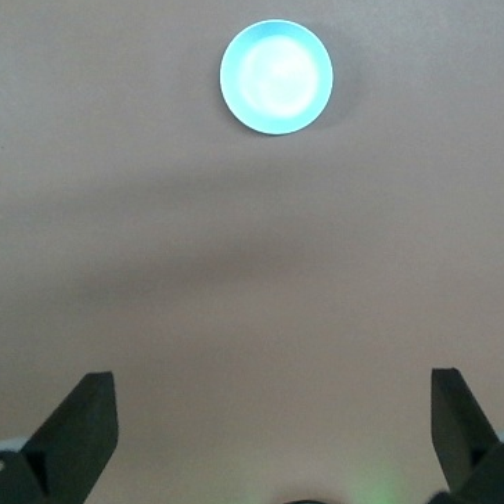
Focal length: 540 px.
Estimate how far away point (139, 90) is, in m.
0.607
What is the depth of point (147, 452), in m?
0.691
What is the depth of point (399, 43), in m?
0.601
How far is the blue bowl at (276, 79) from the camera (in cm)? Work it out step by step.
Real size ≈ 12.1 cm
Edges: (276, 20), (276, 135)
Size in pixels = 135 − 20 = 115 px
Depth = focal length × real size ÷ size in pixels = 540 × 12.1 ÷ 115 = 56.8 cm
